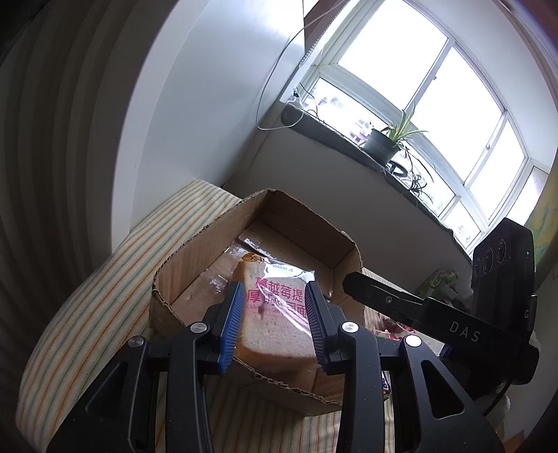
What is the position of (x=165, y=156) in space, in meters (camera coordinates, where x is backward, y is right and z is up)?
(-0.211, -0.124, 0.085)

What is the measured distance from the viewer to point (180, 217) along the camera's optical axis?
26.5cm

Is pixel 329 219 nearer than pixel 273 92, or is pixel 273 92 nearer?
pixel 273 92

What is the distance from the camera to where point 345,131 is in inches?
52.44

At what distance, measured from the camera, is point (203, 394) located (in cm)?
5.1

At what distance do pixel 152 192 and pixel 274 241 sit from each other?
19.0 cm

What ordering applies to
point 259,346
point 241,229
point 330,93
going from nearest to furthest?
point 259,346
point 241,229
point 330,93

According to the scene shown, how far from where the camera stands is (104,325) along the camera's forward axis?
11.7 centimetres

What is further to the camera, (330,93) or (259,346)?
(330,93)

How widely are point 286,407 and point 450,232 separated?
1082 mm

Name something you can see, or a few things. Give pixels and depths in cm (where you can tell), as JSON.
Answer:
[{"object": "potted plant", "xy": [387, 139], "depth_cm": 71.3}, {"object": "big window", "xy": [429, 105]}, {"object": "dark sill", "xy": [335, 139], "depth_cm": 69.1}]

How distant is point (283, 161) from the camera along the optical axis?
2.476ft

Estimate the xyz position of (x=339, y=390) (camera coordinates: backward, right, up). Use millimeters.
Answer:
(-136, 53, -131)

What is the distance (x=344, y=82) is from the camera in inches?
45.33

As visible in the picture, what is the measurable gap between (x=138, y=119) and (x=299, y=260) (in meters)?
0.279

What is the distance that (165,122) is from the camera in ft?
0.552

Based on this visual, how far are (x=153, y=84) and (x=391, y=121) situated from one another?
5.265ft

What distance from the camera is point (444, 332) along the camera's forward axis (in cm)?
7.7
